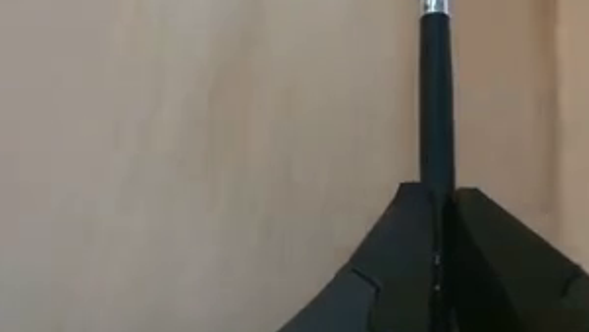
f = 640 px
From the camera's viewpoint, the closer of pixel (46, 183) and pixel (375, 281) is pixel (375, 281).
The z-distance from the camera to pixel (513, 179) is 12.2 cm.
The distance separating pixel (375, 281) and pixel (513, 179) is roughly 6.5 cm.
Along the camera's viewing axis, pixel (209, 138) is 12.2 cm out.
The estimated depth of pixel (352, 234) from the camera is 11.8 cm.
The distance from the camera to pixel (42, 48) is 12.6 cm.
